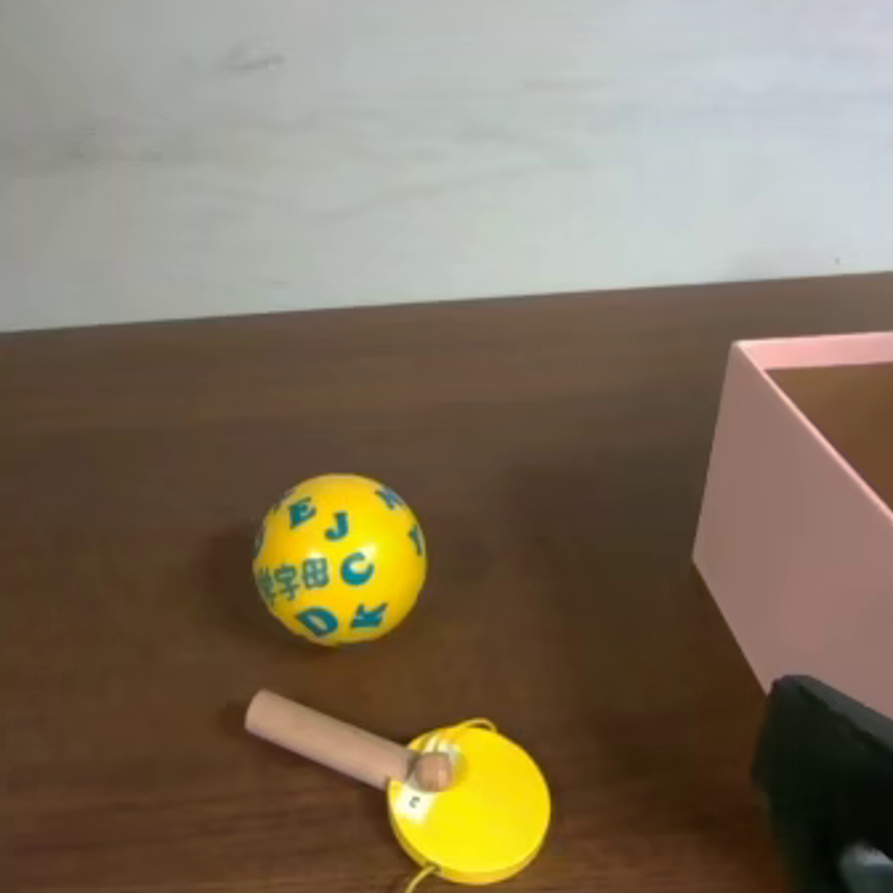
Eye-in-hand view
Turn the image a quarter turn counterclockwise. Which of the yellow lettered ball or the disc would then be further right?

the disc

If this image were projected onto a thin screen and watched from in front of the screen, would the yellow lettered ball appear to the left or right of the disc?

left

In a mirrored copy of this image, which would be further left, the disc or the yellow lettered ball?

the disc

